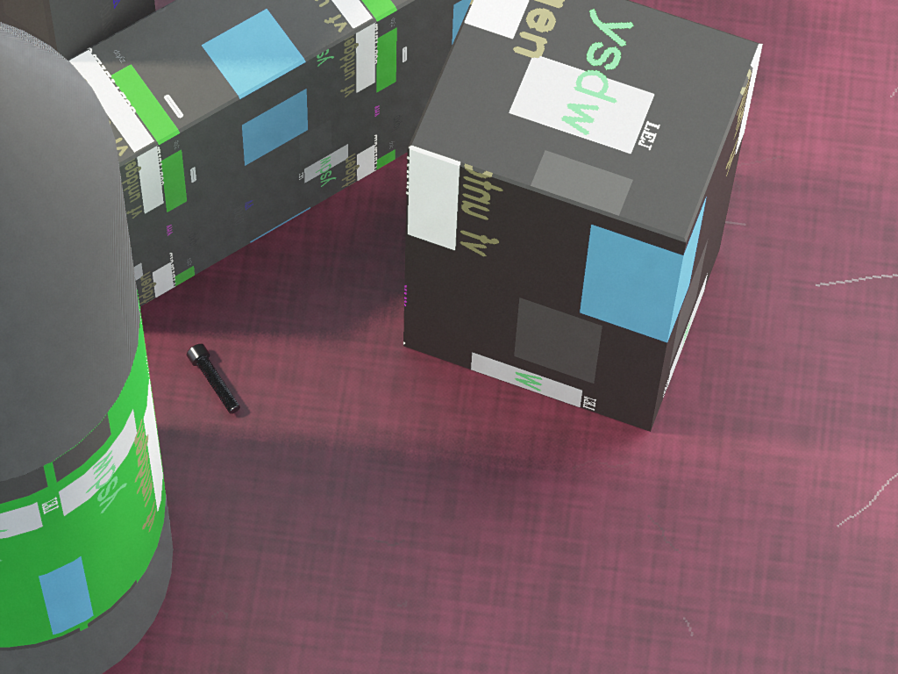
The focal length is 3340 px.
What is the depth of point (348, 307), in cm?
100.9
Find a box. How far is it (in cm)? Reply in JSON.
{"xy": [573, 196], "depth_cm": 88.6}
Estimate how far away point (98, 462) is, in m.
0.84
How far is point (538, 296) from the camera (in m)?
0.94
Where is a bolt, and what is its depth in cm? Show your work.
Pixel: (212, 376)
Endpoints: (193, 347), (235, 411)
Size in the image = √((235 − 193)² + (411 − 347)²) = 77 px
Actual size ≈ 2.4 cm
Distance = focal length × actual size ÷ size in the image = 3340 × 2.4 ÷ 77 = 104.1 cm
